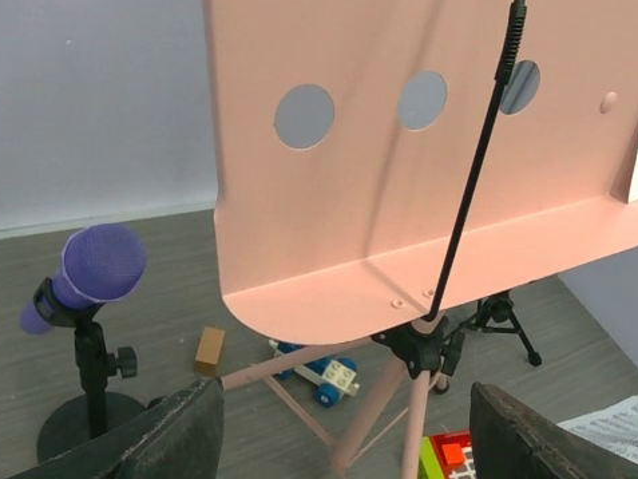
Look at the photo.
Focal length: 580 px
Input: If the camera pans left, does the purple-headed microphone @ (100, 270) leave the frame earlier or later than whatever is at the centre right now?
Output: later
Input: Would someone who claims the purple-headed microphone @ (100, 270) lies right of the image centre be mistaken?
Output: yes
